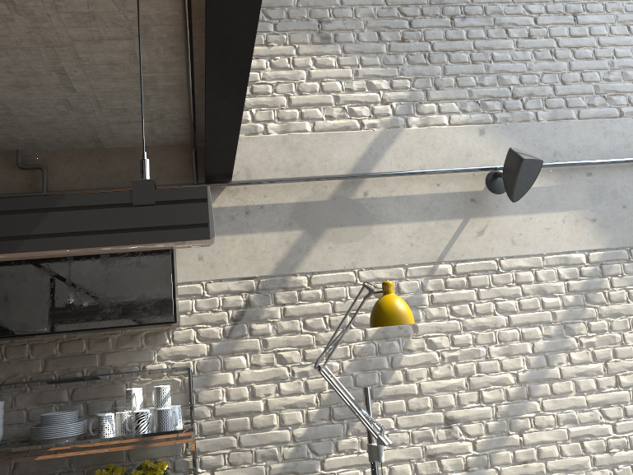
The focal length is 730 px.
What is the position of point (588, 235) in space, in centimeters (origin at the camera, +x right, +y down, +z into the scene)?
(157, -2, 424)

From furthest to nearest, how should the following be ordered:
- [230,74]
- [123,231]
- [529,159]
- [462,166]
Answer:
[462,166] > [529,159] > [230,74] > [123,231]

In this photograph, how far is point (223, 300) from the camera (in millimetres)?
3882

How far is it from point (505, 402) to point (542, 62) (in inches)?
79.2

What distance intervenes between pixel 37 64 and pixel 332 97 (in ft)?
6.07

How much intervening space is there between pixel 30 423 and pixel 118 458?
46cm

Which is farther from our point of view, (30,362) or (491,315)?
(491,315)

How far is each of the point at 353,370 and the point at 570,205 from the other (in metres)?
1.59

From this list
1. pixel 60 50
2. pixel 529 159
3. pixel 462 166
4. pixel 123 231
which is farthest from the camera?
pixel 462 166

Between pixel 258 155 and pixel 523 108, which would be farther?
pixel 523 108

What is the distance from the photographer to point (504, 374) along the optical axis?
4050mm

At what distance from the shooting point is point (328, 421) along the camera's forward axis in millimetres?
3881

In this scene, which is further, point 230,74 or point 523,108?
point 523,108

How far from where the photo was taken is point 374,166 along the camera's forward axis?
13.5ft

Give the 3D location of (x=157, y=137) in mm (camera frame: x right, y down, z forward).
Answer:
(-831, -525, 3778)

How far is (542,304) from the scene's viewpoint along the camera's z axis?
4.15 m

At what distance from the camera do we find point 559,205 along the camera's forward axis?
167 inches

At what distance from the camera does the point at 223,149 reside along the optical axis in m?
3.29

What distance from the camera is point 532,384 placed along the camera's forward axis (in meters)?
4.08

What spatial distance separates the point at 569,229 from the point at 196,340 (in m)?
2.20

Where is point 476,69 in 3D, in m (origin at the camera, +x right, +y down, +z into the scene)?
(0.96, -1.00, 4.29)

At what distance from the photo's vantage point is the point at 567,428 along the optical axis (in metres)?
4.07

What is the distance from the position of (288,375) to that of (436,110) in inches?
67.7
